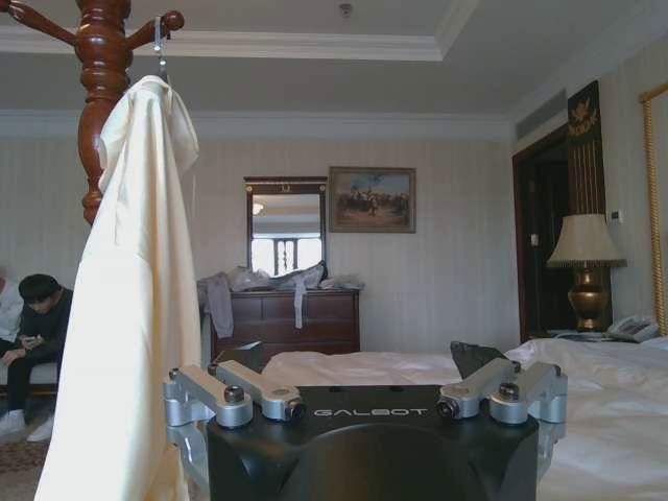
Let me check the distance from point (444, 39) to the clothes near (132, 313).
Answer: 3.0 m
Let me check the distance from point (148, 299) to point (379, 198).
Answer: 3.5 m
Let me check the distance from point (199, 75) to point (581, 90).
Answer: 2.8 m
